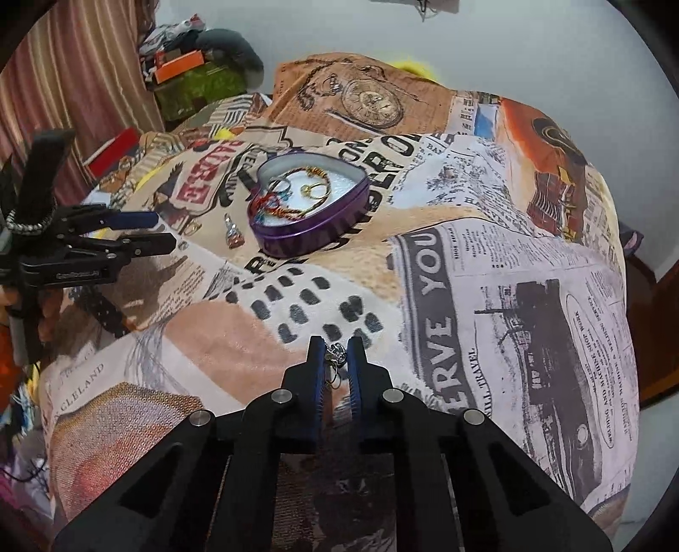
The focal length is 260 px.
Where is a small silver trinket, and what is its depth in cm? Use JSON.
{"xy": [335, 356], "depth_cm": 12.1}
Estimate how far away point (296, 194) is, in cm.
20.8
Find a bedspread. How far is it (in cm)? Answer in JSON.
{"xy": [487, 254], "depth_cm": 15.3}
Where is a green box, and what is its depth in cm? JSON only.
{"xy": [200, 89], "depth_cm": 104.6}
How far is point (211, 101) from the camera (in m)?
1.149
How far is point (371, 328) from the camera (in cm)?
12.9
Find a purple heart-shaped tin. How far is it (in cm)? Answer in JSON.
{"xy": [313, 237], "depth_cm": 19.3}
